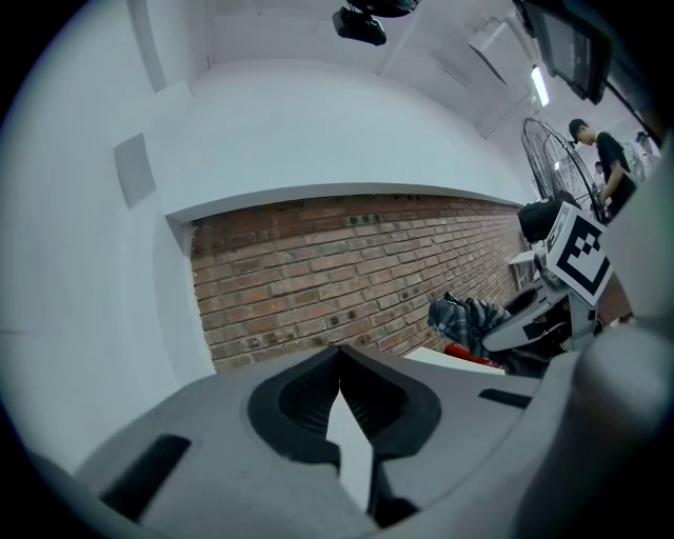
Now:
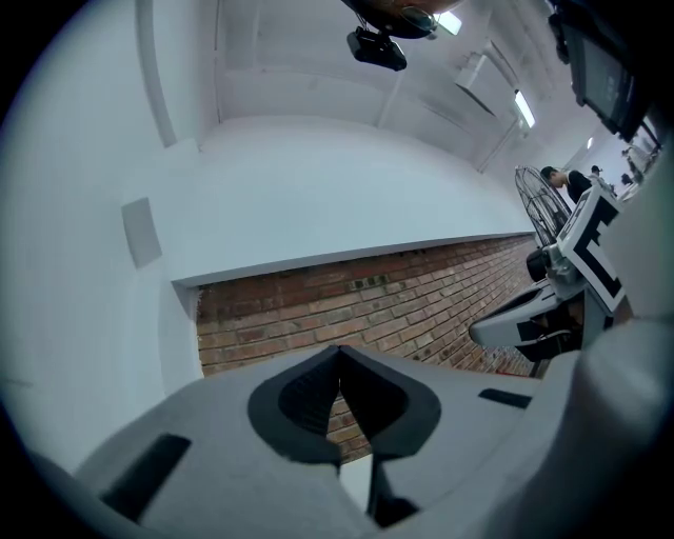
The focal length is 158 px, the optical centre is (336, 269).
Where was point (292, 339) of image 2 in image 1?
[288, 269]
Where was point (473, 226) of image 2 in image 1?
[469, 183]
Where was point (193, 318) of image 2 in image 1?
[187, 254]
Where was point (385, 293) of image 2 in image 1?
[379, 231]
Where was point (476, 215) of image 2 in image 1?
[473, 174]
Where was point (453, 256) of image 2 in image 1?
[446, 208]
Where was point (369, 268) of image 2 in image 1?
[363, 206]
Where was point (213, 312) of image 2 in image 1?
[207, 246]
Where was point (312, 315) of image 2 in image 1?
[307, 246]
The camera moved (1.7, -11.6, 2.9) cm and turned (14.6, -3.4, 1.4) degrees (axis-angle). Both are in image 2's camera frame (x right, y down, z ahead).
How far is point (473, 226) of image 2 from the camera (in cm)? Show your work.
Match in image 1: (469, 183)
Lens distortion: too large to triangulate
Depth ≈ 100.2 cm
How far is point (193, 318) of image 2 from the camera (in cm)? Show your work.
Match in image 1: (187, 254)
Lens distortion: too large to triangulate
Depth ≈ 51.2 cm
